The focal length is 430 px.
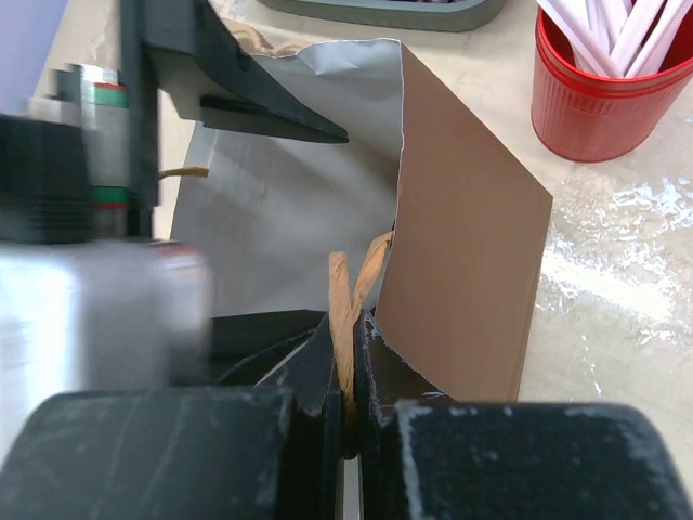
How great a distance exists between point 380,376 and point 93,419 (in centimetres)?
6.0

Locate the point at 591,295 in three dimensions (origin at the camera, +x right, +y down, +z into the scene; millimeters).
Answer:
(209, 25, 373)

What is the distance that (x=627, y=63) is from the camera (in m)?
0.300

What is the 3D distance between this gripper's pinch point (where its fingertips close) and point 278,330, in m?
0.045

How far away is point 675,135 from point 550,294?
0.170 m

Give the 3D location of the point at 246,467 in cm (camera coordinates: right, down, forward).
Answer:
(-0.8, 1.5, 3.2)

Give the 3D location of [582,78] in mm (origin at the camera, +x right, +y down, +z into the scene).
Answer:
(138, -114, 256)

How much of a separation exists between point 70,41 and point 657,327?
87.4cm

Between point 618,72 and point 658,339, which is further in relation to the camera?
point 658,339

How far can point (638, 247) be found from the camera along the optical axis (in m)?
0.363

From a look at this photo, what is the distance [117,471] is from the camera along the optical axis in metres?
0.030

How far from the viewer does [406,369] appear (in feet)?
0.299

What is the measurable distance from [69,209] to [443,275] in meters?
0.131

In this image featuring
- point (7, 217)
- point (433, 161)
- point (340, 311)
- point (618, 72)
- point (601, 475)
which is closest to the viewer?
point (601, 475)

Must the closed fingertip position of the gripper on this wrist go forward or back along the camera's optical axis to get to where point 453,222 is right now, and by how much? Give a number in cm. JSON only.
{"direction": "forward", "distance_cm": 3.5}

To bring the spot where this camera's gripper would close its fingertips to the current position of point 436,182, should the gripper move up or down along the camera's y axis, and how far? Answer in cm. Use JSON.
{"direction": "up", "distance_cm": 5.1}

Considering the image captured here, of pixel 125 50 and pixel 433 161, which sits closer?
pixel 125 50

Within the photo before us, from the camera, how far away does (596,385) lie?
366 millimetres

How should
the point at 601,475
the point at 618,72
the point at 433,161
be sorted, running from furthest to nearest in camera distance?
1. the point at 618,72
2. the point at 433,161
3. the point at 601,475

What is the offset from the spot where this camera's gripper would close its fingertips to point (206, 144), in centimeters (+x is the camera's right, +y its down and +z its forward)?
(-8.1, -8.5, 8.6)

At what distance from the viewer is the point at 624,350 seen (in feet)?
1.183

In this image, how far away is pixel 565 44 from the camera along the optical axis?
0.950 ft

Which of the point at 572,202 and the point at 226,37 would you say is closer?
the point at 226,37

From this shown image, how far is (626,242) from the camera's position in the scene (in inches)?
14.46

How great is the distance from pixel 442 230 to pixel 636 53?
0.242m

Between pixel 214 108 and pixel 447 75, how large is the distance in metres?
0.353

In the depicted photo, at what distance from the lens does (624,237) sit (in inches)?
14.49
